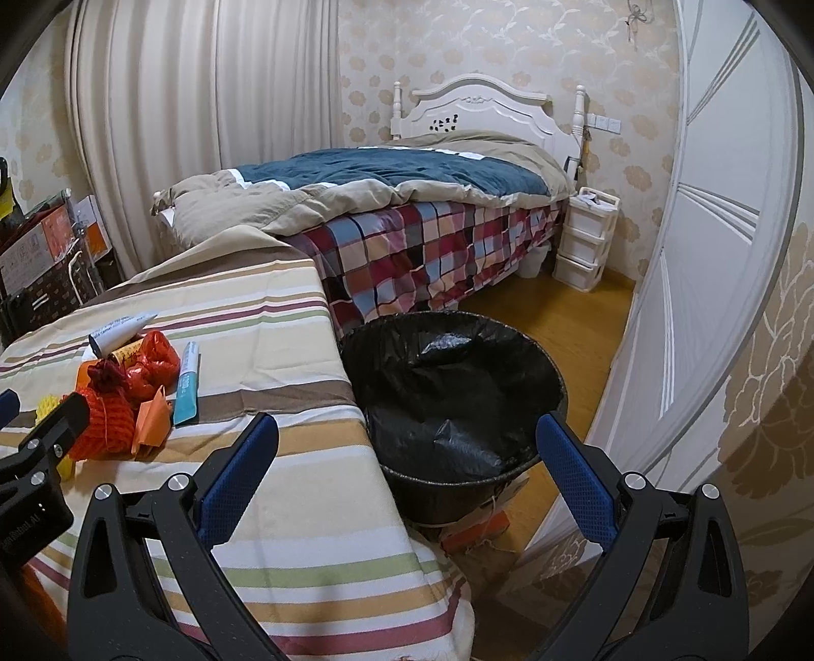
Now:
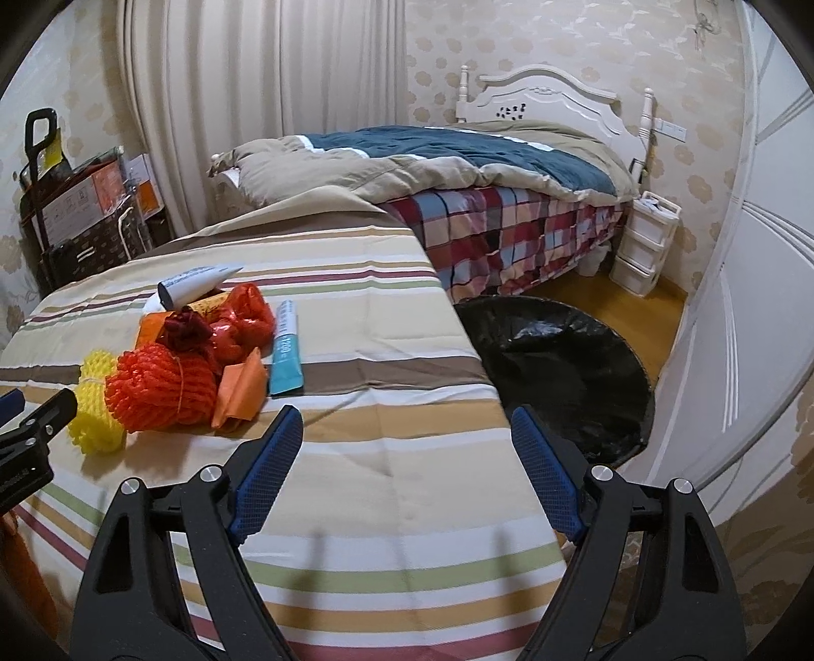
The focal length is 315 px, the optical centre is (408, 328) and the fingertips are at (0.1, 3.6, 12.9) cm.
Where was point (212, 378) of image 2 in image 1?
[130, 413]
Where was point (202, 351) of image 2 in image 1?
[117, 391]
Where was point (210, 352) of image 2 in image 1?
[121, 392]
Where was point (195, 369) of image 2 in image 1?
[115, 407]
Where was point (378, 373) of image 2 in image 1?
[255, 401]
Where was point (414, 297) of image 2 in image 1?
[298, 328]
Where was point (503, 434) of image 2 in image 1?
[358, 451]
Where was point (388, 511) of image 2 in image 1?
[253, 519]
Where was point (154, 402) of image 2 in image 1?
[88, 435]
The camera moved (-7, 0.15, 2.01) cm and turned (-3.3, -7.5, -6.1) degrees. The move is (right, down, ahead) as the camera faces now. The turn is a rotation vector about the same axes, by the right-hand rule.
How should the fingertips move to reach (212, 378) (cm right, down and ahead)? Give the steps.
Same point in image 1: (130, 413)
Lens distortion: too large to triangulate
Depth ≈ 17.6 cm
Right of the camera ≈ -12.9 cm
Down from the camera ≈ 3.3 cm
From the fingertips = (right, down, depth) − fingertips = (-12.9, 3.3, 17.6) − (0.1, 3.6, 12.9) = (-13.0, -0.3, 4.7) cm
Would closing now pinch that exact spot? no
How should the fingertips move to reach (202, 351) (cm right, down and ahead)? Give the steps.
Same point in image 1: (117, 391)
Lens distortion: too large to triangulate
Depth ≈ 16.8 cm
Right of the camera ≈ -13.1 cm
Down from the camera ≈ 1.4 cm
From the fingertips = (right, down, depth) − fingertips = (-13.1, 1.4, 16.8) − (0.1, 3.6, 12.9) = (-13.2, -2.2, 3.9) cm
Would closing now pinch that exact spot? no
